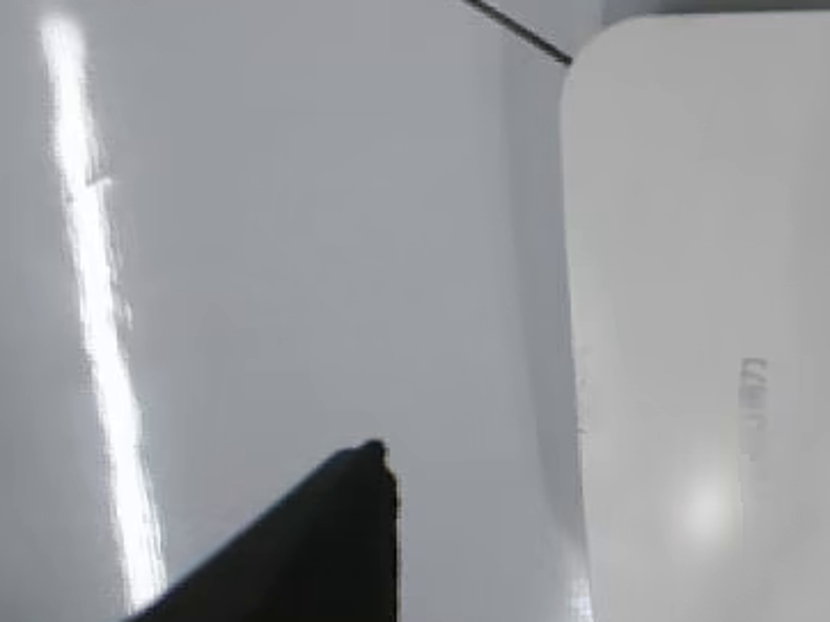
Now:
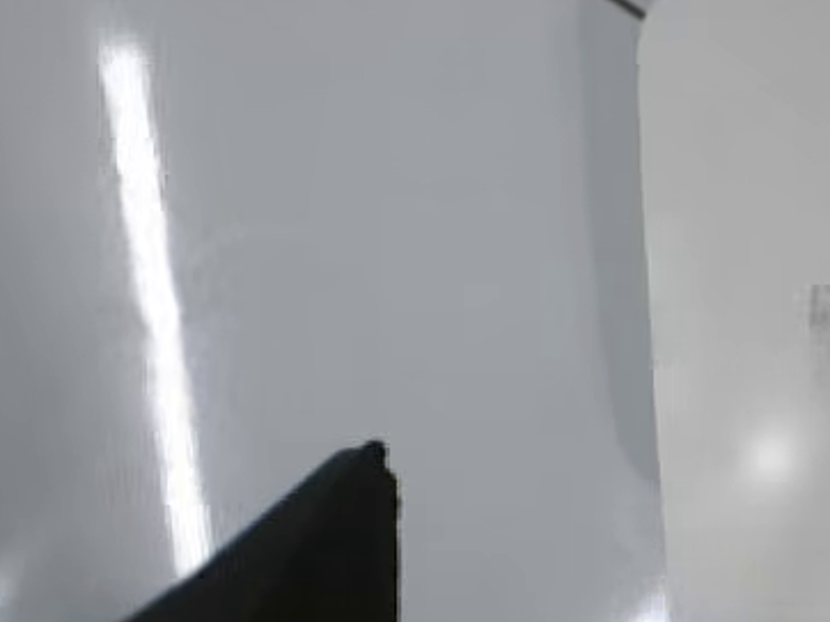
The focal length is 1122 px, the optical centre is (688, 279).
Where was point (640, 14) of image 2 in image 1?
[566, 61]
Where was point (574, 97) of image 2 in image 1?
[494, 144]
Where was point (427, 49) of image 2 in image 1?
[336, 92]
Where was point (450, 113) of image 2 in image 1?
[362, 160]
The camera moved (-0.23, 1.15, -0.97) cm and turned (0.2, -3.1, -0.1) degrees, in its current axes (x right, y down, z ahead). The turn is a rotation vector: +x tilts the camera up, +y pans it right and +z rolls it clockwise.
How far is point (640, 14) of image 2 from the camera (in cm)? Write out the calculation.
In image 1: (566, 61)
Lens distortion: small
With the camera's turn undone = (566, 61) rotated by (-0.2, 3.1, 0.1) degrees = (628, 66)
Shift in y = 66 - 14 = 52 px
Pixels from centre = 66 - 279 = -213 px
Depth = (focal length * move down - pixels from centre * move ahead) / shift = (1122 * 1.15 - (-213) * (-0.97)) / 52 = (1290.3 - 206.61) / 52 = 1083.69 / 52 = 20.8 cm
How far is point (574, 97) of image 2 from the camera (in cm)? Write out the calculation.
In image 1: (494, 144)
Lens distortion: small
With the camera's turn undone = (494, 144) rotated by (-0.2, 3.1, 0.1) degrees = (556, 149)
Shift in y = 149 - 97 = 52 px
Pixels from centre = 149 - 279 = -130 px
Depth = (focal length * move down - pixels from centre * move ahead) / shift = (1122 * 1.15 - (-130) * (-0.97)) / 52 = (1290.3 - 126.1) / 52 = 1164.2 / 52 = 22.4 cm
